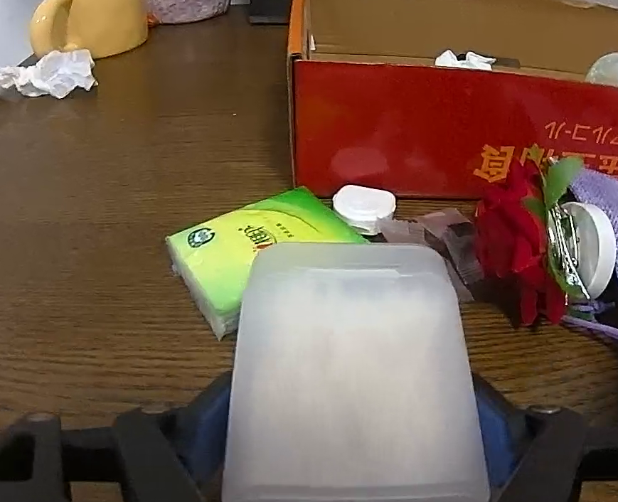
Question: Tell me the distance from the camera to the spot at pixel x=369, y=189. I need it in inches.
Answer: 9.7 inches

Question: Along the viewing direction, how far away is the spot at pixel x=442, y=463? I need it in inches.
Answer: 4.0 inches

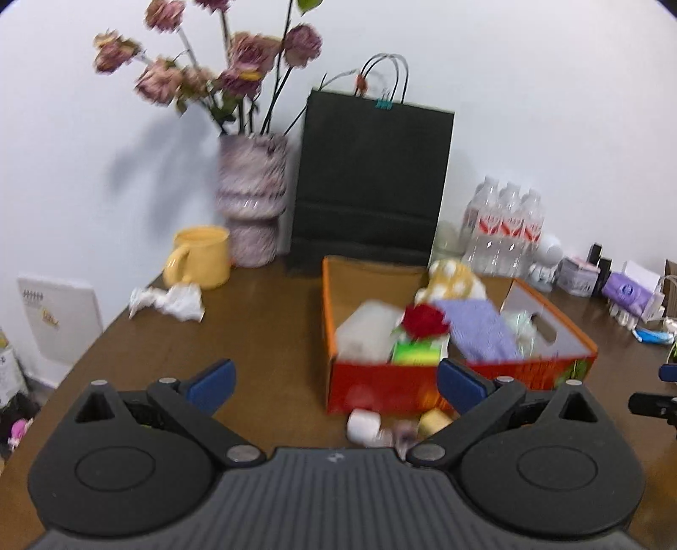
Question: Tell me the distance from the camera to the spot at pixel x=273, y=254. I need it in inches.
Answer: 24.0 inches

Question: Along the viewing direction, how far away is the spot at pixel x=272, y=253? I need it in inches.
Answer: 23.7 inches

